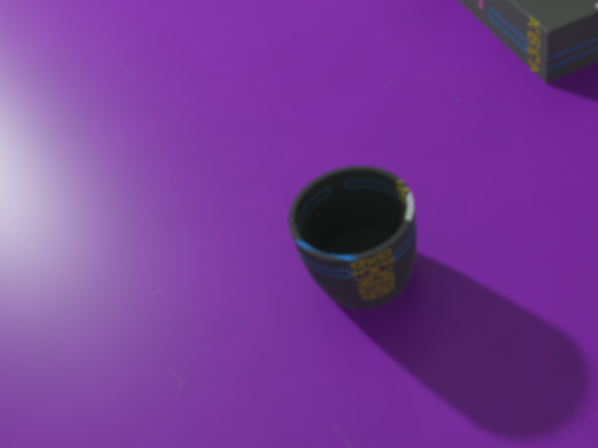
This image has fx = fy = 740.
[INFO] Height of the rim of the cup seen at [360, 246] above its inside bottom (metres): 0.035
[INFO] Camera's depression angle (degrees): 47
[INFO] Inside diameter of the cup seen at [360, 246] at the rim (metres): 0.047
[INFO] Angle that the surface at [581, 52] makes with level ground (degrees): 90
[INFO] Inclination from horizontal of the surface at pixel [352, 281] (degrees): 86
